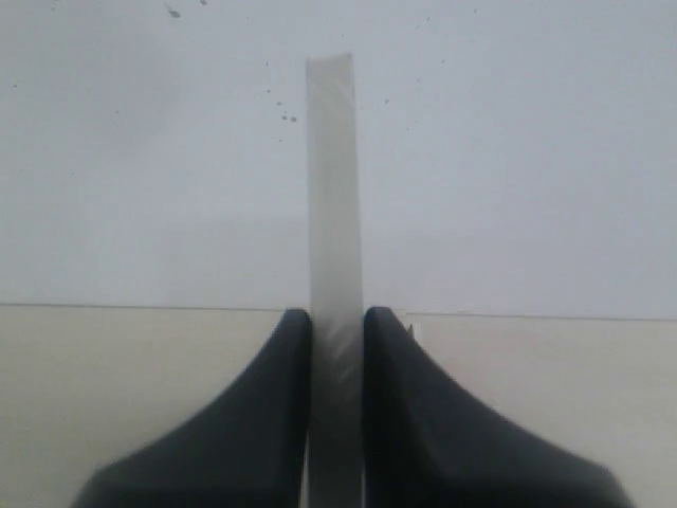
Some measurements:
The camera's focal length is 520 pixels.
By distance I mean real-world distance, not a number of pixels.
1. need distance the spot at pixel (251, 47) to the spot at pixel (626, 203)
46.2 centimeters
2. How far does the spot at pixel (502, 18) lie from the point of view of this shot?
45.1 centimeters
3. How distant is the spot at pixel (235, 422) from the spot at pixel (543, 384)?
73.3 centimeters
